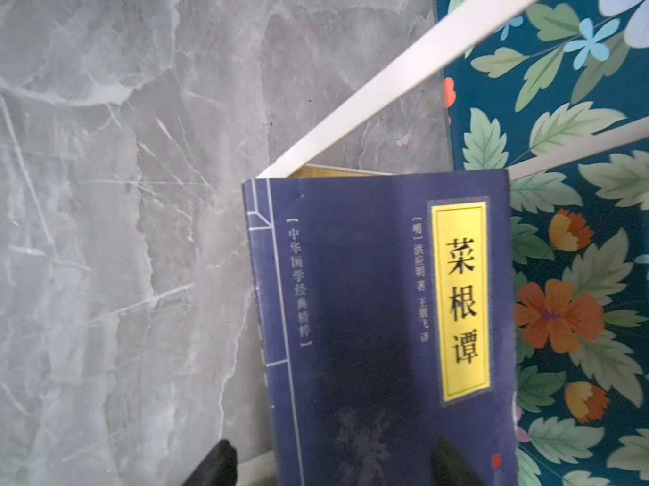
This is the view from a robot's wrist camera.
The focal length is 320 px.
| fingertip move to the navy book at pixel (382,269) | 1.0 inches to the right; 1.0 inches up; 2.6 inches forward |
